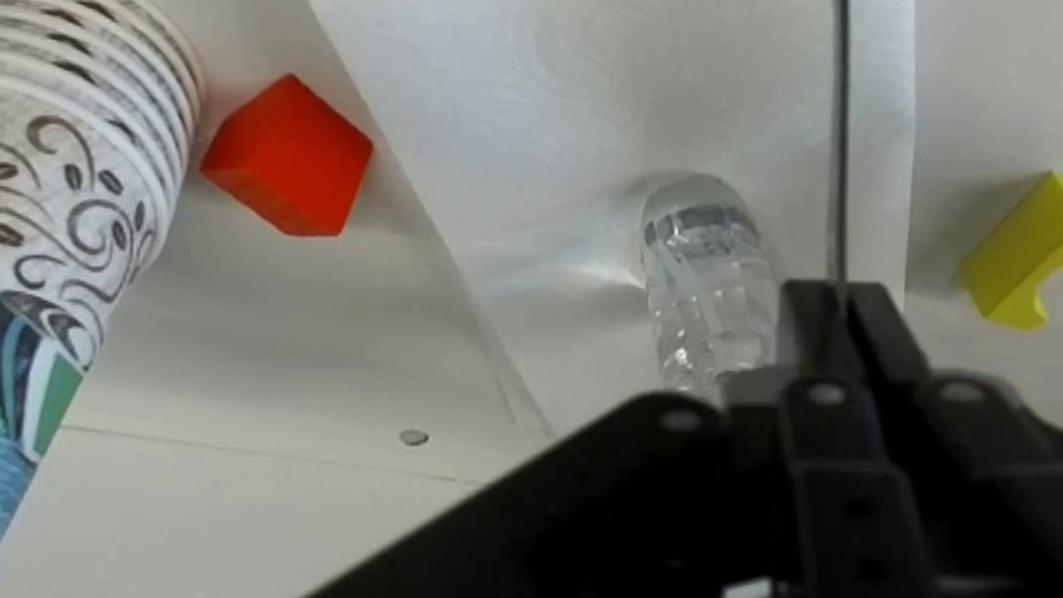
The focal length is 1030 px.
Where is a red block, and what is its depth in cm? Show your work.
Location: (289, 153)
Edges: (232, 114), (354, 202)
Apparent size = sqrt((354 - 232)**2 + (202 - 114)**2) = 150 px
True size ~ 4.9 cm
Depth = focal length * true size / apparent size = 1030 * 4.9 / 150 = 33.6 cm
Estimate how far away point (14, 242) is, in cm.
24.8
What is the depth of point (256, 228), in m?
0.392
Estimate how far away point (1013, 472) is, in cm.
10.3
